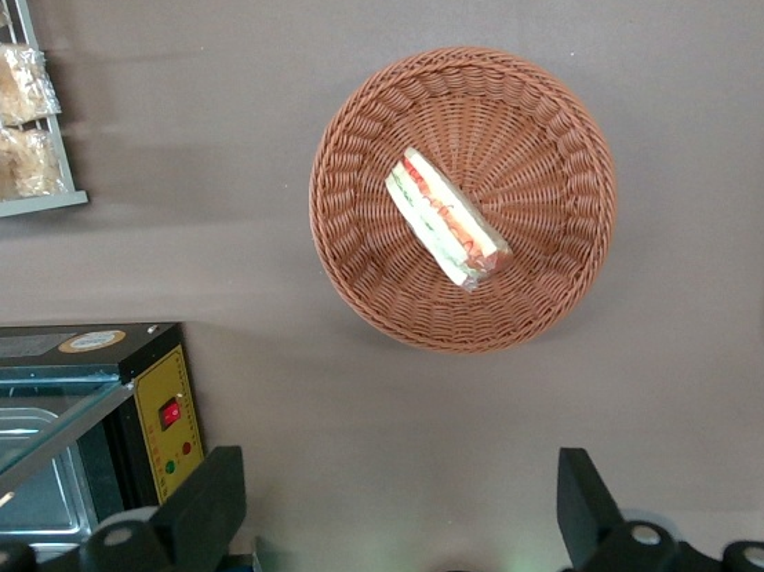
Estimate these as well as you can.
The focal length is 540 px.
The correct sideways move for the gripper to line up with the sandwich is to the right.
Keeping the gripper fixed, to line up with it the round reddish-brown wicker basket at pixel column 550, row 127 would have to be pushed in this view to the left.
